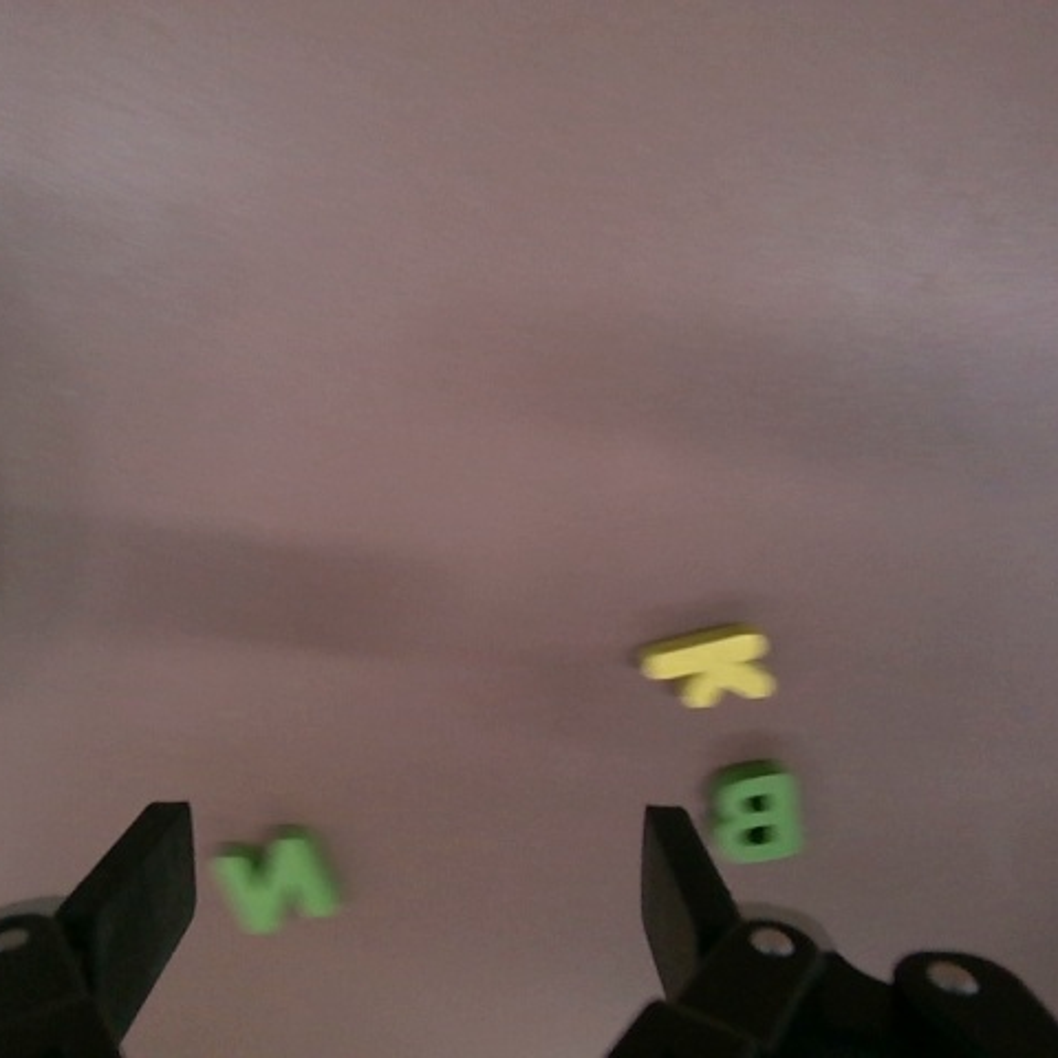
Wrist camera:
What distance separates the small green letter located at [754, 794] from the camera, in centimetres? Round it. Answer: 26 centimetres
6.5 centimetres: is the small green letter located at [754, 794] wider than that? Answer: No
